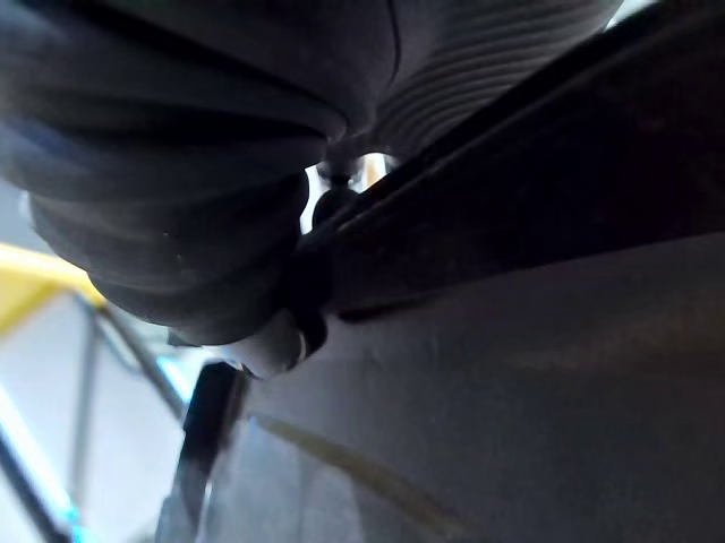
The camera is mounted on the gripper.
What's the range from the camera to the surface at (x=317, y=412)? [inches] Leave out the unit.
4.7
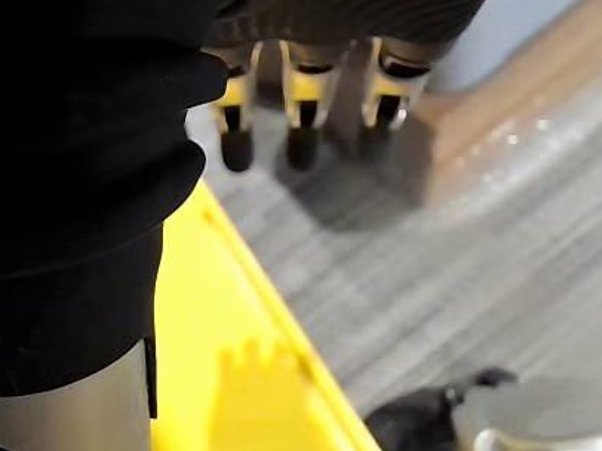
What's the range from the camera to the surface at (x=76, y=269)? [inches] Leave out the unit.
2.5
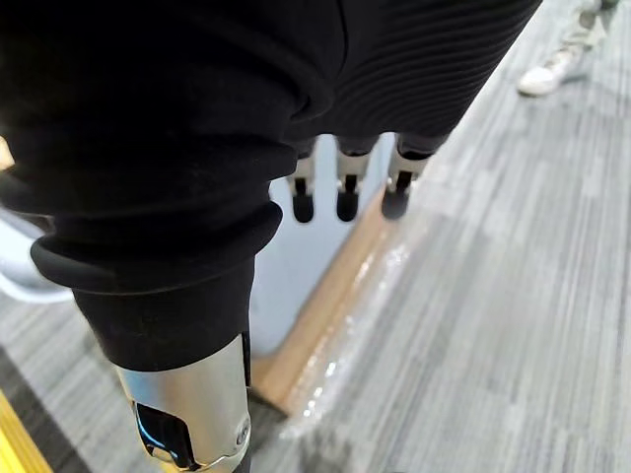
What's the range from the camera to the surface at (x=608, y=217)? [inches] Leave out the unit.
26.2
